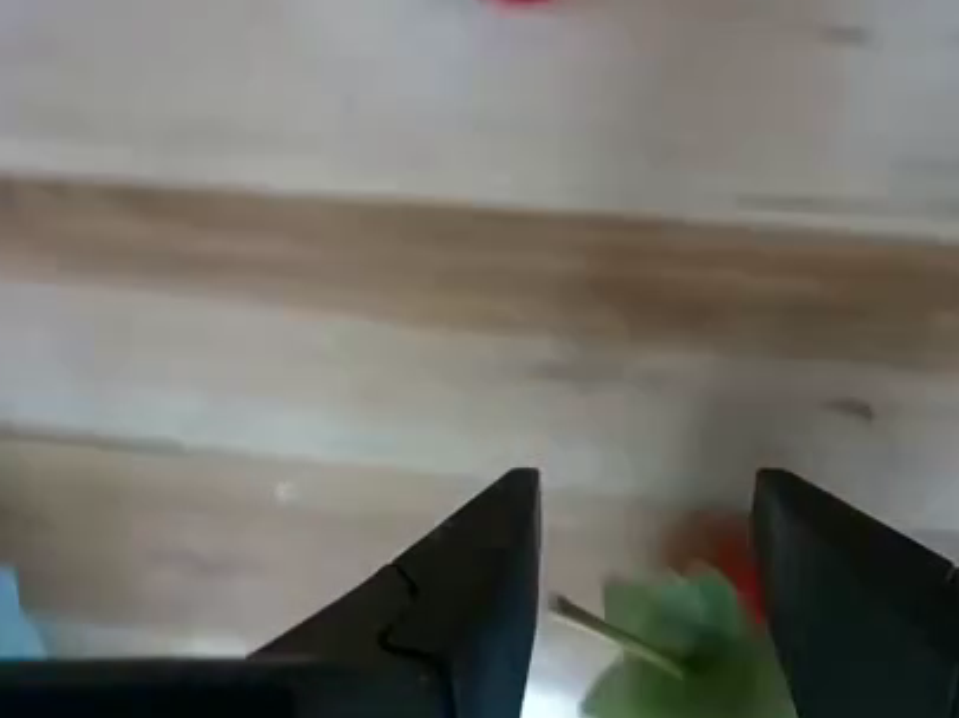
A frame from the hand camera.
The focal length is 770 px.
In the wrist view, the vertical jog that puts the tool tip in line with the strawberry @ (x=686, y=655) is 0.03 m down.
